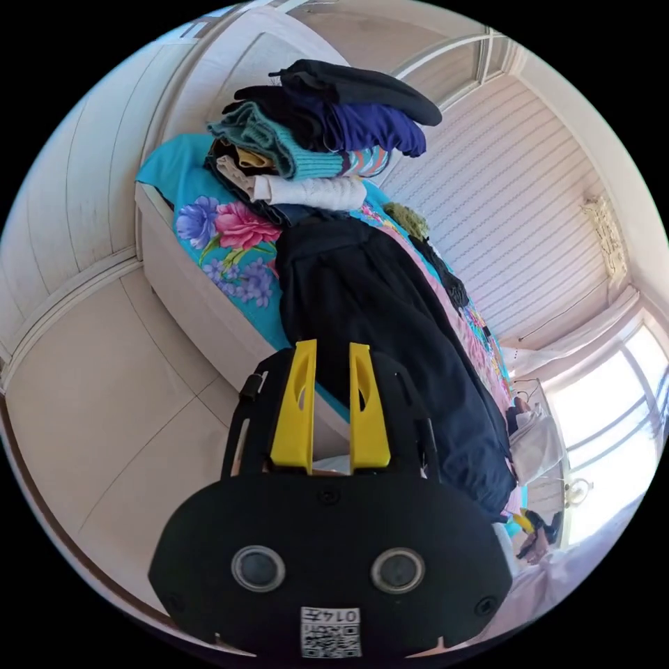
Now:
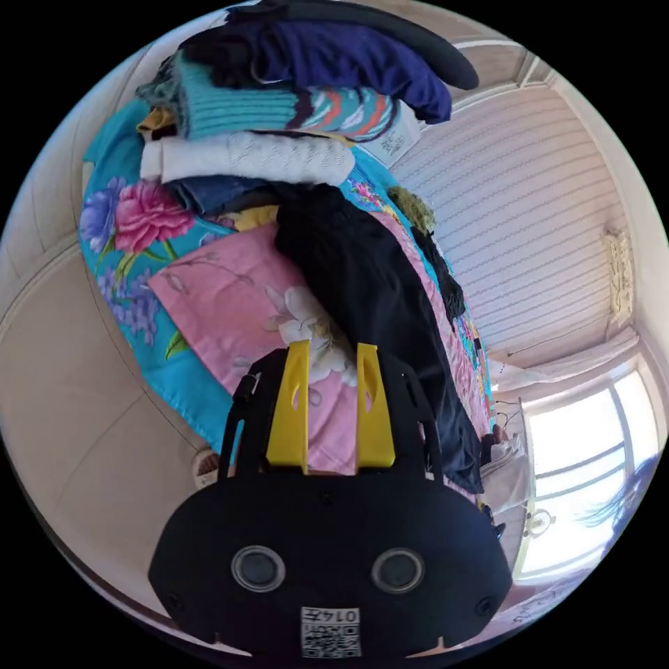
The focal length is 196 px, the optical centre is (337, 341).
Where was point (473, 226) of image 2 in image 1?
[463, 225]
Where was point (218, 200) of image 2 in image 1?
[297, 219]
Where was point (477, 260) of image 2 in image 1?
[473, 256]
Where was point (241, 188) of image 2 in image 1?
[306, 213]
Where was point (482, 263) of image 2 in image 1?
[478, 257]
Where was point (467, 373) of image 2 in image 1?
[480, 352]
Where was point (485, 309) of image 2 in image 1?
[489, 300]
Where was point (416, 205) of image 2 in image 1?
[409, 216]
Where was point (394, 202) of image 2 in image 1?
[391, 216]
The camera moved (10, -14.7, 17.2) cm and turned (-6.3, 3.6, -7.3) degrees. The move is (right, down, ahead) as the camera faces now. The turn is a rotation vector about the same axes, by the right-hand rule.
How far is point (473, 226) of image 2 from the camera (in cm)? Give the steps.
Match in image 1: (463, 225)
Lens distortion: too large to triangulate
Depth ~ 179.8 cm
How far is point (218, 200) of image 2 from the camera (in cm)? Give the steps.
Match in image 1: (297, 219)
Lens distortion: too large to triangulate
Depth ~ 22.5 cm
